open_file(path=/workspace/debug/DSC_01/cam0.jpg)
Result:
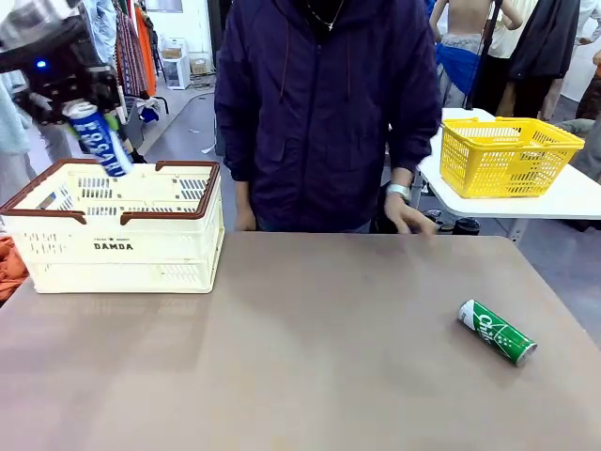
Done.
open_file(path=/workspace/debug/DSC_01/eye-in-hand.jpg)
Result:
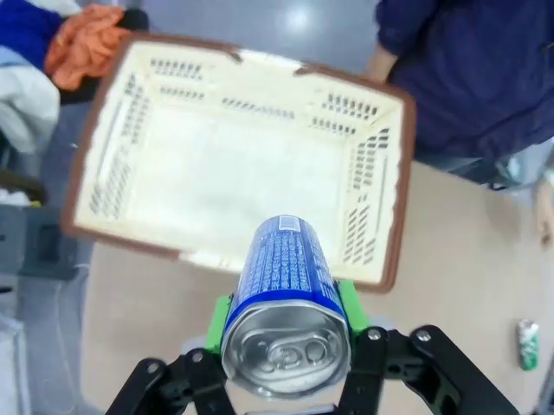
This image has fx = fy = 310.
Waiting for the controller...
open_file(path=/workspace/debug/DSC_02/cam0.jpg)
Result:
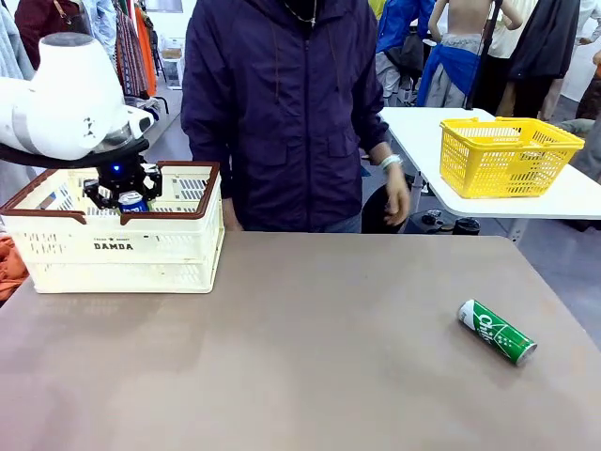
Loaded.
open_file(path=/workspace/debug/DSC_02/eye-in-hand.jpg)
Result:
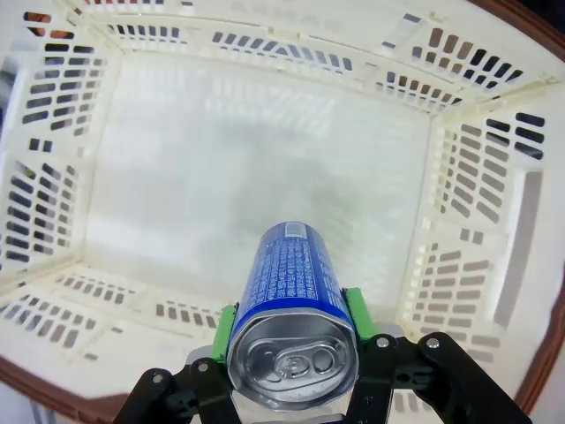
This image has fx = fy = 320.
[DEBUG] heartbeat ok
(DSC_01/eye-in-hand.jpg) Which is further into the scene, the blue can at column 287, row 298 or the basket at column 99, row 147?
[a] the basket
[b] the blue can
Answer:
a
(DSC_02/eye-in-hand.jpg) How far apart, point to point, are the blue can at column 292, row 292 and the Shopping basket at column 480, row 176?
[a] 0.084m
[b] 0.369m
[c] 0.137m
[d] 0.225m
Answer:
d
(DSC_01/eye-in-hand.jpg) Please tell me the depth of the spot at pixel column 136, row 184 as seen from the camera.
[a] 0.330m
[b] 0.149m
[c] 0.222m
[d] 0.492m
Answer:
d
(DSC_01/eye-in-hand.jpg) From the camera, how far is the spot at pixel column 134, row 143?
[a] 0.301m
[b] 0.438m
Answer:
b
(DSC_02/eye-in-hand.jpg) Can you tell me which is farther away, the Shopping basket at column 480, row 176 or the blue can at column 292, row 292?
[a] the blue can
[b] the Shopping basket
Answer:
b
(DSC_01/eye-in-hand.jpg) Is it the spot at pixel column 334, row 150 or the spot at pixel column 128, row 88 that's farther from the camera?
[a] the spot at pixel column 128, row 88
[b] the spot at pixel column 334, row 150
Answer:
b
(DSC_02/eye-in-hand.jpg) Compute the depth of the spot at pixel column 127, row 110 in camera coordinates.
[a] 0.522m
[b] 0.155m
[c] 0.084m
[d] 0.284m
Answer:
d
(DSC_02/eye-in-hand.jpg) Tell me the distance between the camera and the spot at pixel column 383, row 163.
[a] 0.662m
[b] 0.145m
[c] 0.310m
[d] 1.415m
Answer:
c
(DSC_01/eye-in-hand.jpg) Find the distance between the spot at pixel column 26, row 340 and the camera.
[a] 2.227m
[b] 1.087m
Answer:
b
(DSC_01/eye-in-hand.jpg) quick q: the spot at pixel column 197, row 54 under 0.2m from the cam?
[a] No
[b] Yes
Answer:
a
